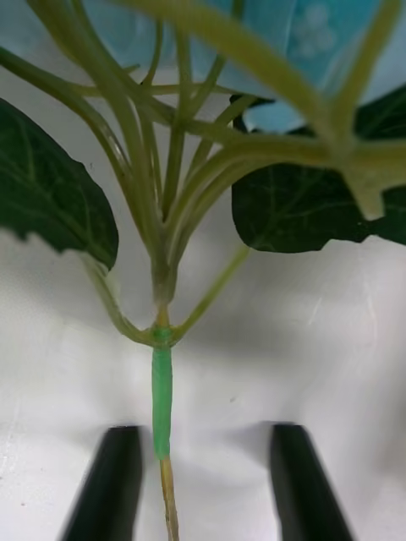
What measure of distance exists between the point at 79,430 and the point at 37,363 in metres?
0.026

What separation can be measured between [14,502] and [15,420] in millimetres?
33

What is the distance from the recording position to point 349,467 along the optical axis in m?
0.104

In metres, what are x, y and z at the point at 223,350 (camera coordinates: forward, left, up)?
(0.094, -0.007, -0.022)

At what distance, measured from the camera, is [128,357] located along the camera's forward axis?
97mm

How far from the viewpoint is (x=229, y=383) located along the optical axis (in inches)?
3.86

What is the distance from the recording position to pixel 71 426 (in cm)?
10.3

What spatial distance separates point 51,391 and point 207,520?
0.225 feet

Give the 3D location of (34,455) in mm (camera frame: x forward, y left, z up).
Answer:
(106, 53, -59)

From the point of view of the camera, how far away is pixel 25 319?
9.3cm

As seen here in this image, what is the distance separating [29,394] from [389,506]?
0.120 meters

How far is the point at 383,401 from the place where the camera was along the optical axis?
0.323ft

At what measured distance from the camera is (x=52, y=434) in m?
0.104

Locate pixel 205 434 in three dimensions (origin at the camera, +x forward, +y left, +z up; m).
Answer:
(0.103, -0.002, -0.050)

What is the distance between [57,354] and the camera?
9.6 centimetres

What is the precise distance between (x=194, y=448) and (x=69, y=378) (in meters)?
0.045

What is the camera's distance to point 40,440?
0.104 metres
